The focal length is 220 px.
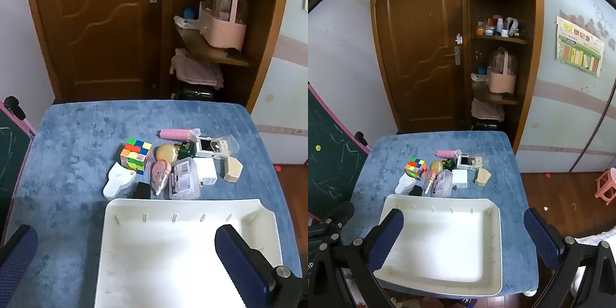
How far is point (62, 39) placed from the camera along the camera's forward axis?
4.007 ft

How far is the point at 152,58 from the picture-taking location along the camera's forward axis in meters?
1.398

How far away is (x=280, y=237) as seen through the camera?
1.310 ft

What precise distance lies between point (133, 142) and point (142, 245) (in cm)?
22.1

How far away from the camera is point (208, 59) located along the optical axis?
33.33 inches

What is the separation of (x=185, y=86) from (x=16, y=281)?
1.213 m

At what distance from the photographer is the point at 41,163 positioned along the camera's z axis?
1.595ft

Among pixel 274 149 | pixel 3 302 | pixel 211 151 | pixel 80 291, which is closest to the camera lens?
pixel 3 302

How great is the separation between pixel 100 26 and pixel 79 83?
49.1cm

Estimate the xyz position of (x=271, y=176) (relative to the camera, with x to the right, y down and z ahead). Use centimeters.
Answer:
(30.8, 5.5, 50.1)

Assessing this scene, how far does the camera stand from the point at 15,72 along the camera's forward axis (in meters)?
0.963

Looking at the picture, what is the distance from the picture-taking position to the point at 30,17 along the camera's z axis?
100.6cm

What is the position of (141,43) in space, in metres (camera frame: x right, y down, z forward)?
(-0.066, -0.738, 1.305)

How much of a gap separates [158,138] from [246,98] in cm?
61.4

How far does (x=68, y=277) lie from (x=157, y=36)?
1.385 metres

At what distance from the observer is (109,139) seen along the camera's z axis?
1.797 ft

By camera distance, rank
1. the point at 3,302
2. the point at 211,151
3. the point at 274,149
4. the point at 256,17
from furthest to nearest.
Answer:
the point at 274,149 > the point at 256,17 > the point at 211,151 > the point at 3,302

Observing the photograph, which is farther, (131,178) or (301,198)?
(301,198)

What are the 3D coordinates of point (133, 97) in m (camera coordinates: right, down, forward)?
(-0.152, -0.441, 1.656)

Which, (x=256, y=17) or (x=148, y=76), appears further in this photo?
(x=148, y=76)

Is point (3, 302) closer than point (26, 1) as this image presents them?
Yes

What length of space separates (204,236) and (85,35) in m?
1.372

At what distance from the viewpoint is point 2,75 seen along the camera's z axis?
0.850m
